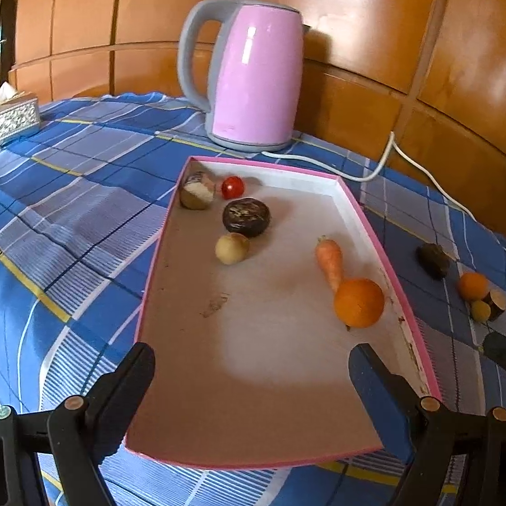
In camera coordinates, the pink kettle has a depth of 30 centimeters.
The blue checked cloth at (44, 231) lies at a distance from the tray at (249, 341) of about 22 centimeters.
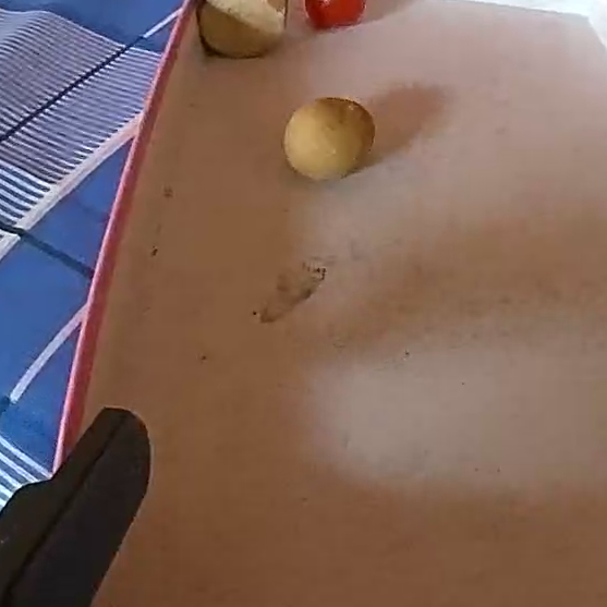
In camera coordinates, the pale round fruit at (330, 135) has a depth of 19 centimeters.
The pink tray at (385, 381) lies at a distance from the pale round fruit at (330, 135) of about 7 centimeters.
